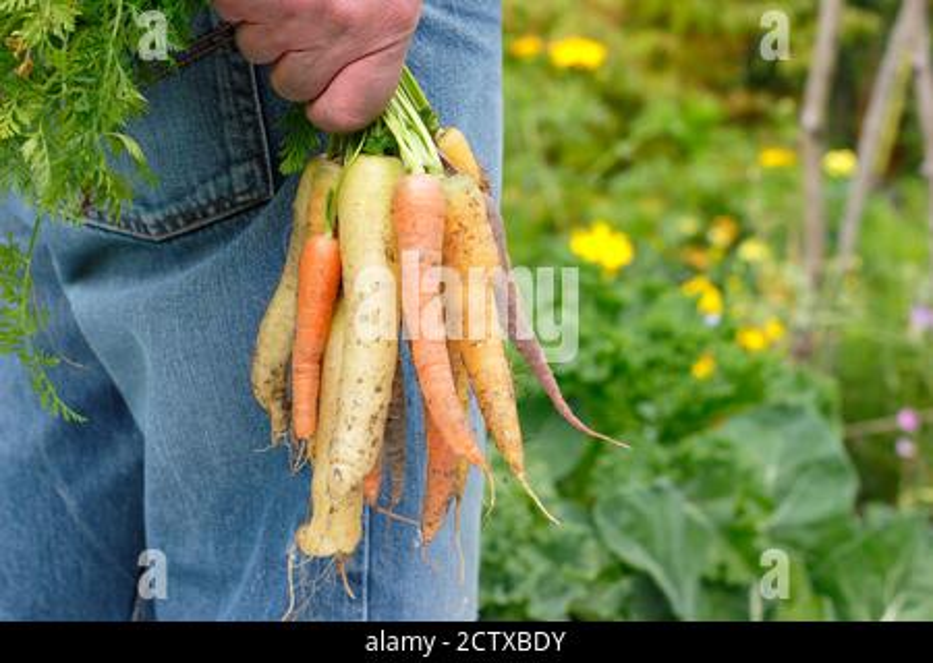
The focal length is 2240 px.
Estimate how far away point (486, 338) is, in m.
1.164
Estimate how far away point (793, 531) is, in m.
1.889
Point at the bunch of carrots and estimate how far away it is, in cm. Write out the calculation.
Pixel: (382, 307)
Endpoints: (353, 552), (407, 71)
Size in pixels = √((407 − 353)² + (552 − 71)²) = 484 px
Real size ≈ 24.8 cm
Depth = focal length × real size / size in pixels = 2240 × 24.8 / 484 = 114.8 cm
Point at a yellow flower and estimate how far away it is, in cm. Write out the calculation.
Pixel: (602, 247)
Endpoints: (571, 237), (633, 257)
Size in pixels = √((633 − 571)² + (257 − 237)²) = 65 px
Real size ≈ 6.4 cm
Depth = focal length × real size / size in pixels = 2240 × 6.4 / 65 = 220.6 cm
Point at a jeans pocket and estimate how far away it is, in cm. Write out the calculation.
Pixel: (198, 150)
Endpoints: (148, 239), (245, 61)
Size in pixels = √((245 − 148)² + (239 − 61)²) = 203 px
Real size ≈ 10.5 cm
Depth = focal length × real size / size in pixels = 2240 × 10.5 / 203 = 115.9 cm
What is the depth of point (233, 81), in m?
1.137
